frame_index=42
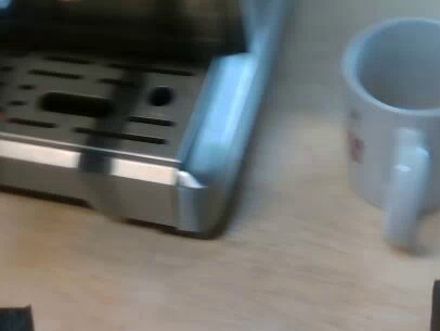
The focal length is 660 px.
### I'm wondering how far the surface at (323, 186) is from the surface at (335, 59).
13cm.

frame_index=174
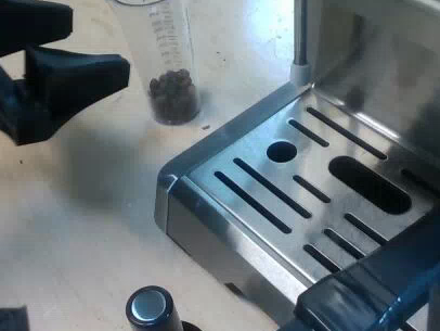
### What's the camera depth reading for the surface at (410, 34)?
20cm.

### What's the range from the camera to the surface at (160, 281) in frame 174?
43cm.

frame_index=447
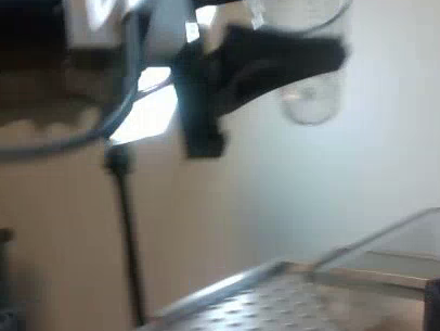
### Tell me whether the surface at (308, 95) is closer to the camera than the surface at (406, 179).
Yes.

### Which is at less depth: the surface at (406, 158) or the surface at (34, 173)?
The surface at (406, 158).

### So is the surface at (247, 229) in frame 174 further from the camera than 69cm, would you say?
No.

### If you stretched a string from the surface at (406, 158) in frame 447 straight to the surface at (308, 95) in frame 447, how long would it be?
85cm.

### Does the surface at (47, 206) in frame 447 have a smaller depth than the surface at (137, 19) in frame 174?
No.

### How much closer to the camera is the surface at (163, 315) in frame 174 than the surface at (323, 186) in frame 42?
13cm.

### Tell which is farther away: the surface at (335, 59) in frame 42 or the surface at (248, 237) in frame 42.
The surface at (335, 59) in frame 42.

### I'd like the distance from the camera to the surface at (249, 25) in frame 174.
60cm.

